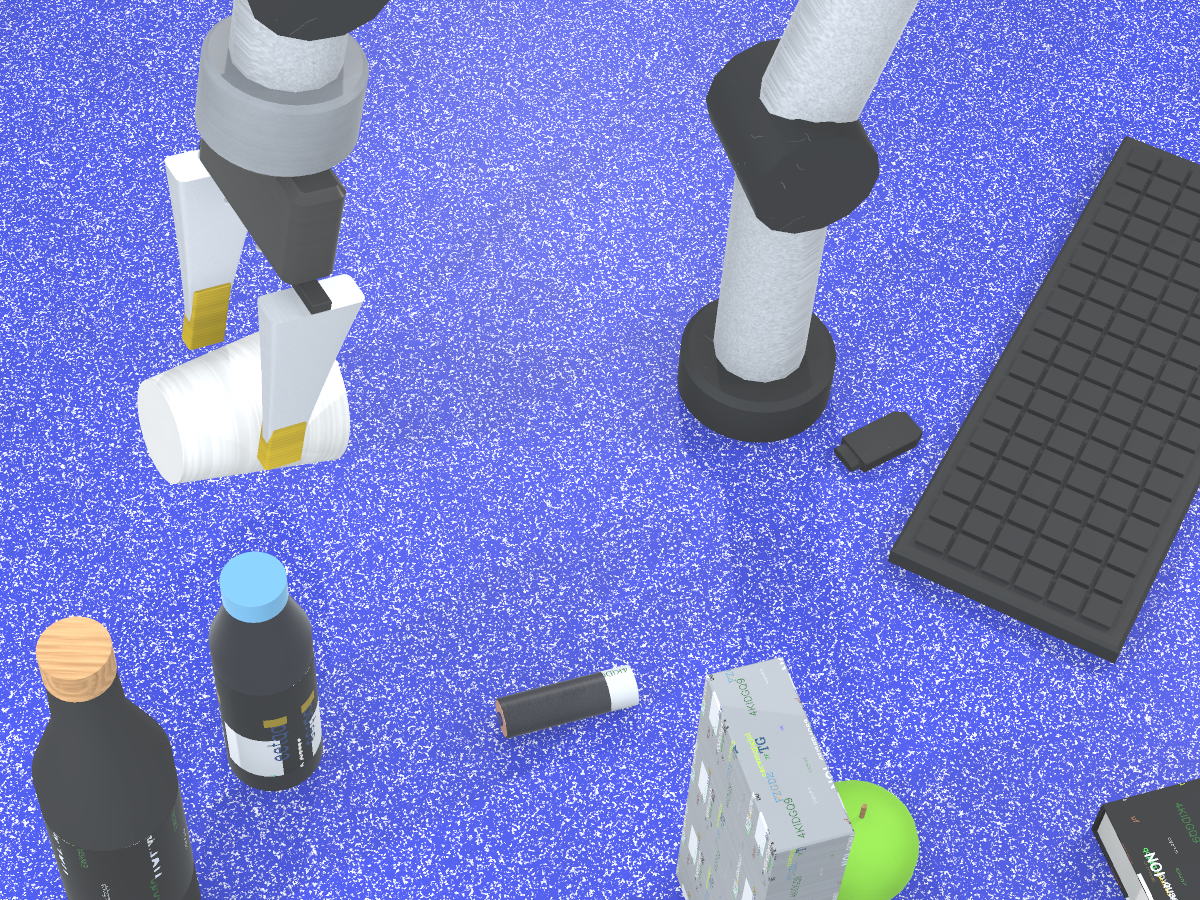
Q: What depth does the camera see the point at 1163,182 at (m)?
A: ~1.43 m
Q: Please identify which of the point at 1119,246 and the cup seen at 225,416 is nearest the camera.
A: the cup seen at 225,416
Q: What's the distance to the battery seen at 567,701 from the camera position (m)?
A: ~1.19 m
